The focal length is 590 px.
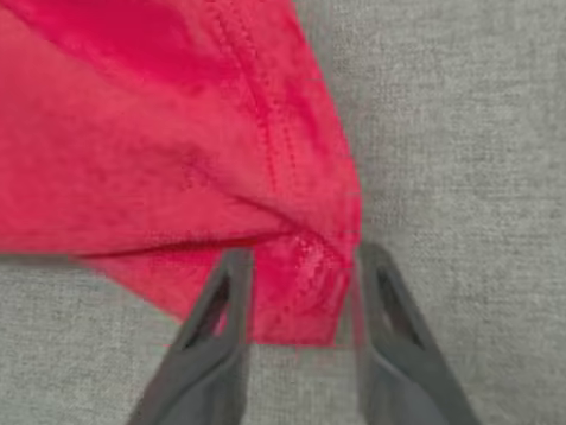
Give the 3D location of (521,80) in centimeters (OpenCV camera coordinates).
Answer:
(5.2, -2.9, 12.5)

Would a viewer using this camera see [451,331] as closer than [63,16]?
Yes

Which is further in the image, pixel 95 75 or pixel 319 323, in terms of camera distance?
pixel 95 75

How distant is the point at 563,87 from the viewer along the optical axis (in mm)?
121

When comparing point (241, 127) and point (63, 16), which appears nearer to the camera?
point (241, 127)

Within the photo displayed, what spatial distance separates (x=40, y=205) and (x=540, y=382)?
0.12 metres

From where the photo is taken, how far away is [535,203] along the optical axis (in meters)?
0.12

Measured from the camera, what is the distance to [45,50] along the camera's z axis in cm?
14.5

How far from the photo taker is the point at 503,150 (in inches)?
4.80

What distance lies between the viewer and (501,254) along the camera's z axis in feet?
0.38

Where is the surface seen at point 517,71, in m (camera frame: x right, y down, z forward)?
(0.051, -0.031, 0.126)

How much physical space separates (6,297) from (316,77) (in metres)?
0.10

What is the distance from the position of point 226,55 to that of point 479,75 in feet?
0.19

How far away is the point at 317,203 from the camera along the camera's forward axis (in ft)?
0.40

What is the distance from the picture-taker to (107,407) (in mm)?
142

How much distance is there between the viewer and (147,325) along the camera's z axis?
5.62 inches

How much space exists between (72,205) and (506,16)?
4.36 inches

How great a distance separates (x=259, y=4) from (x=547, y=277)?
8.7cm

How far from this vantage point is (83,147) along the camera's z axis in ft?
0.46

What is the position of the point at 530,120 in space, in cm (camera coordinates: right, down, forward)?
(5.2, -2.0, 12.2)

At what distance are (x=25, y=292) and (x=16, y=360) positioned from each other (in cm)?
1.8
